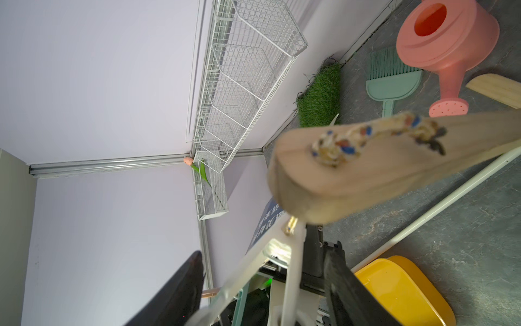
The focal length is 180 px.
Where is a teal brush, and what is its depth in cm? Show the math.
Position in the image: (393, 79)
Edges: (368, 62), (405, 97)
Apparent size = √((405 − 368)² + (97 − 62)²) = 51 px
True size ≈ 12.8 cm
Depth = focal length × true size ÷ apparent size = 180 × 12.8 ÷ 51 = 45.2 cm
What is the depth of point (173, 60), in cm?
40.4
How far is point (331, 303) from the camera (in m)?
0.089
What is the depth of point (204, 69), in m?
0.447
